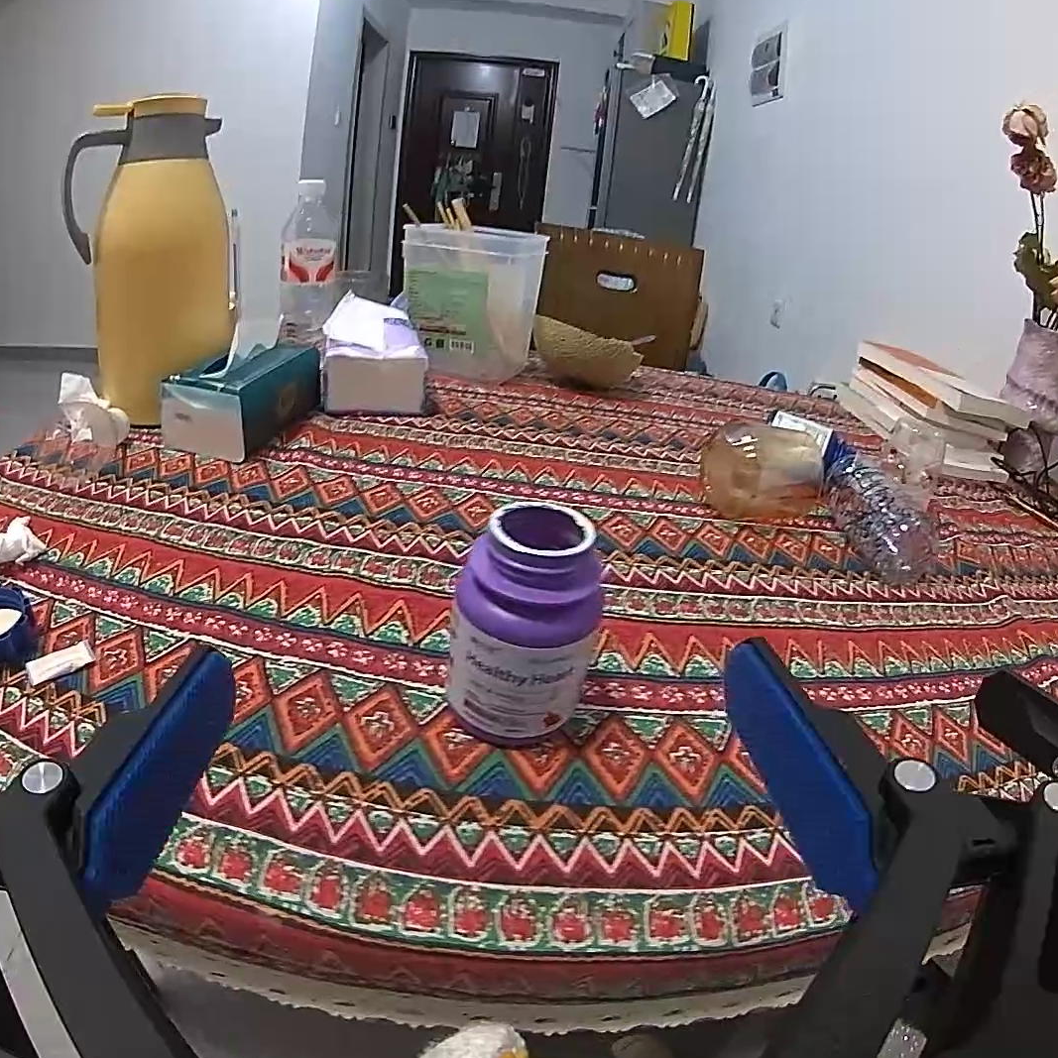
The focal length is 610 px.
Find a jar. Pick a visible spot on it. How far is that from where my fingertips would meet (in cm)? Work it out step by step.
Where the fingertips would meet: pixel (475, 636), depth ≈ 13.1 cm
Jar: pixel (529, 600), depth ≈ 22.0 cm
Forward = object depth − fingertip depth = 22.0 − 13.1 = 8.9 cm
Right of the fingertips ≈ 2.0 cm
Down from the fingertips ≈ 1.0 cm
Distance = √(forward² + right² + down²) = √(8.9² + 2.0² + 1.0²) = 9.2 cm
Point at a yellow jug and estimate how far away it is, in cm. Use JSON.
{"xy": [165, 300], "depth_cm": 47.5}
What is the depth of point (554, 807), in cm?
22.5
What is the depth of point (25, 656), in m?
0.245
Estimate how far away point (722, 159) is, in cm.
249.2
